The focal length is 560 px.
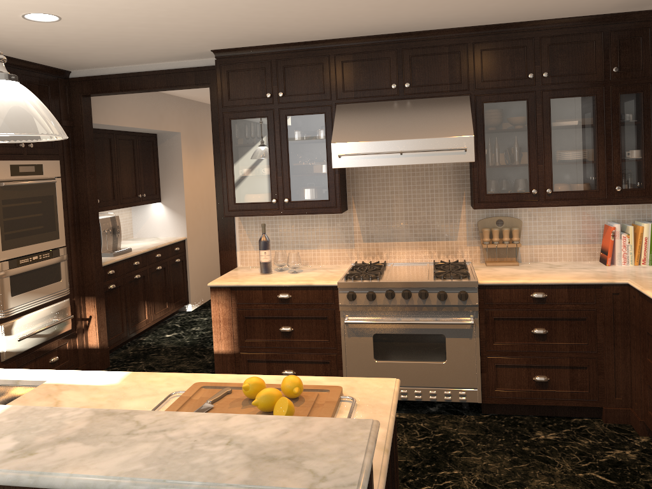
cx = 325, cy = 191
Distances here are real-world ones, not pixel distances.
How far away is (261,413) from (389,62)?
110 inches

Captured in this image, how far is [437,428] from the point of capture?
3.55 m

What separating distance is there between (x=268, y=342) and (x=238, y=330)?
0.23 metres

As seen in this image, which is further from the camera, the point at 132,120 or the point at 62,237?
the point at 132,120

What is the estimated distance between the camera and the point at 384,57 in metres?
3.97

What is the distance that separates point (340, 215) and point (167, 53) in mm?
1798

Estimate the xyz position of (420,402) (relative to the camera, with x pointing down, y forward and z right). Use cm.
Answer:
(148, 394, 66)

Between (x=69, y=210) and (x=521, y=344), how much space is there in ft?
12.0

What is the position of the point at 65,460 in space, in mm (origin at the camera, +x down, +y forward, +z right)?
(581, 1215, -564)

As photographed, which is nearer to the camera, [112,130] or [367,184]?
[367,184]

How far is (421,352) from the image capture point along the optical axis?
3.73 m

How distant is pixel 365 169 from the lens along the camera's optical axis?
14.2ft

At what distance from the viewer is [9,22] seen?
319 centimetres

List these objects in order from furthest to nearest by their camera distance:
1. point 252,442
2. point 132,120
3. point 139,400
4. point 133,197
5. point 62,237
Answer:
point 133,197 → point 132,120 → point 62,237 → point 139,400 → point 252,442

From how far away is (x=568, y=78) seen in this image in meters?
3.74

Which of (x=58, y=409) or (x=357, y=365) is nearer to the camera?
(x=58, y=409)

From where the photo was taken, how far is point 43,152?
4.41 meters

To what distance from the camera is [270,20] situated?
134 inches

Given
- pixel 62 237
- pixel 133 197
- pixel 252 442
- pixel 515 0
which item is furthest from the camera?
pixel 133 197

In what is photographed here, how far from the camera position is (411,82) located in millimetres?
3942

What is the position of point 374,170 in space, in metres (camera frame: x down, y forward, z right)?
(-0.16, 4.32, 0.37)

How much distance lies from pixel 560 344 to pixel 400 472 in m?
1.31

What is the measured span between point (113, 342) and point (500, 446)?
140 inches
